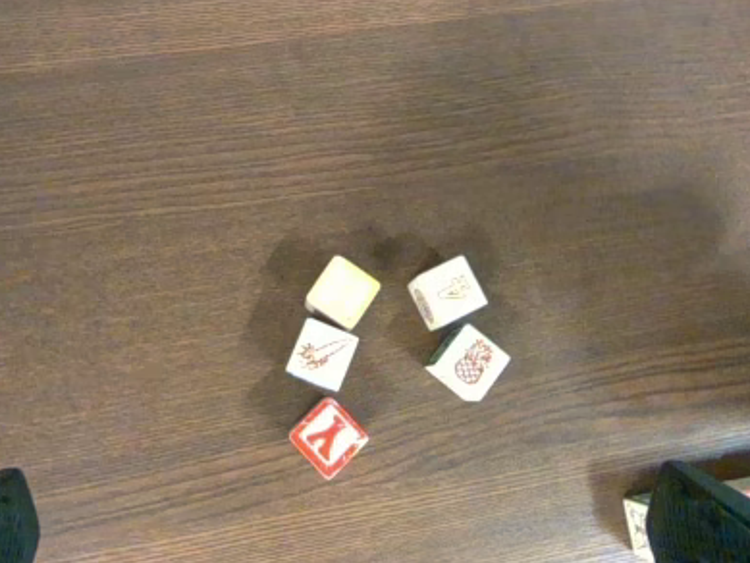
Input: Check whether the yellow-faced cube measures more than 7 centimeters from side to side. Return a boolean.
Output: False
